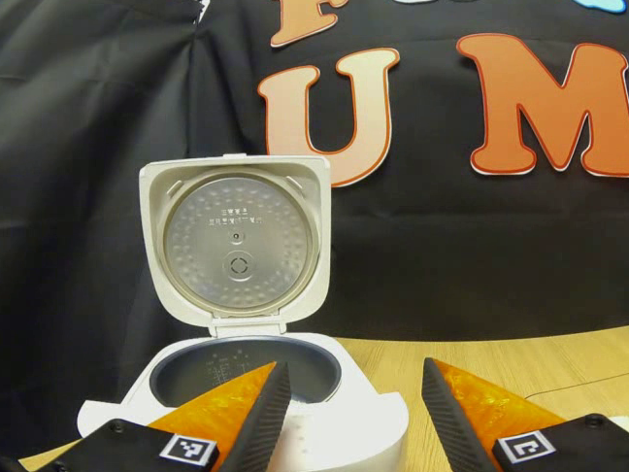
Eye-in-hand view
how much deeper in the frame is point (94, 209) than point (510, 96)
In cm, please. 17.7
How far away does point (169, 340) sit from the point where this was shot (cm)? 68.0
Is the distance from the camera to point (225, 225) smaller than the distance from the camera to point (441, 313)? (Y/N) Y.
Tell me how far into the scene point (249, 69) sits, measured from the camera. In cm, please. 71.1
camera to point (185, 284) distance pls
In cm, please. 38.4
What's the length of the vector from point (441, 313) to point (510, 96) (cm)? 48.7
